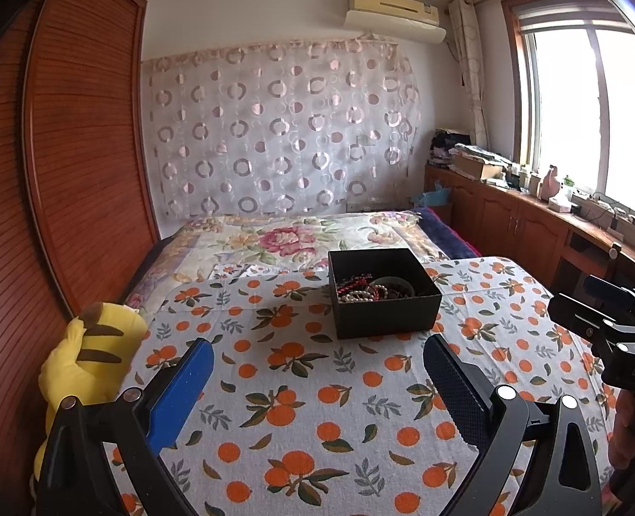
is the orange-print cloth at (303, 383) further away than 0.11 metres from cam yes
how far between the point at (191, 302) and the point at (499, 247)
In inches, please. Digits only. 67.0
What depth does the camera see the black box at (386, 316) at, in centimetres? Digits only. 28.8
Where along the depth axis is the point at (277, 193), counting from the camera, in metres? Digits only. 2.106
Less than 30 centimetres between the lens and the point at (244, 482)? yes
